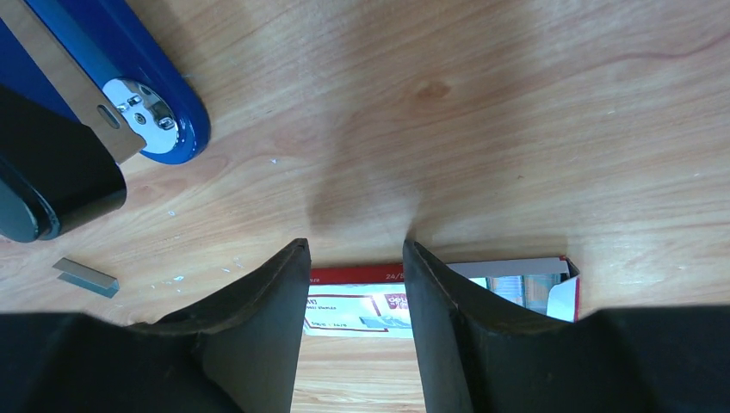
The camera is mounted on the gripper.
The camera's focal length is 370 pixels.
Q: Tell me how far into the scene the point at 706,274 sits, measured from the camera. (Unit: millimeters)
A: 125 mm
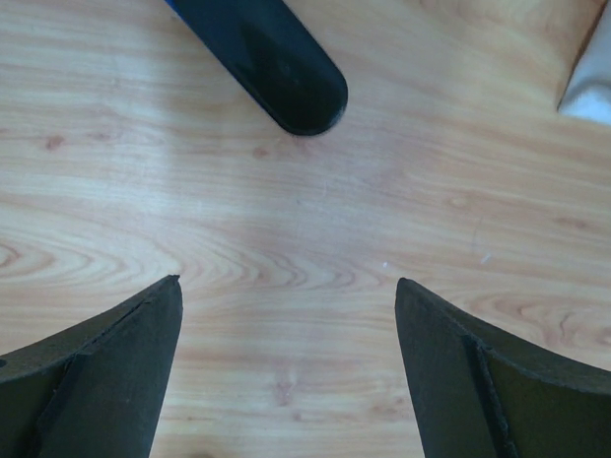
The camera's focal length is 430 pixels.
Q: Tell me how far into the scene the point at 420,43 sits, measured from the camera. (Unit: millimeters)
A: 199 mm
